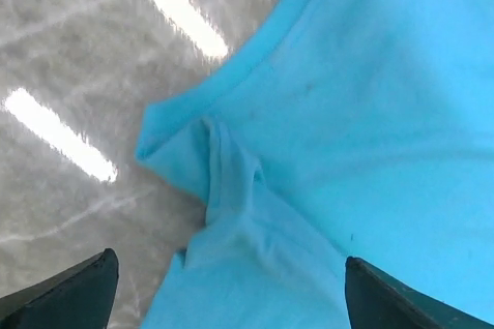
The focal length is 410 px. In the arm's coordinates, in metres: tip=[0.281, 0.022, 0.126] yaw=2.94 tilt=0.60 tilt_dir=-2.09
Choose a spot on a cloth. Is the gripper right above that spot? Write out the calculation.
Cloth: pixel (390, 125)
Where the gripper would land: (200, 188)
Error right in the picture ≈ 0.126 m
Error up in the picture ≈ 0.038 m
Picture right, in the arm's axes = (cos(yaw), sin(yaw)) = (cos(2.94), sin(2.94)) = (-0.980, 0.200)
Picture up, in the arm's axes = (-sin(yaw), cos(yaw)) = (-0.200, -0.980)
Move = error right × picture right + error up × picture up = 0.126 × (-0.980, 0.200) + 0.038 × (-0.200, -0.980) = (-0.131, -0.012) m
Goal = tip + move = (0.281, 0.022) + (-0.131, -0.012) = (0.150, 0.010) m
Distance to move = √((-0.131)² + (-0.012)²) = 0.132 m
Lined up (within 0.02 m)? 0.132 ≥ 0.02, so no
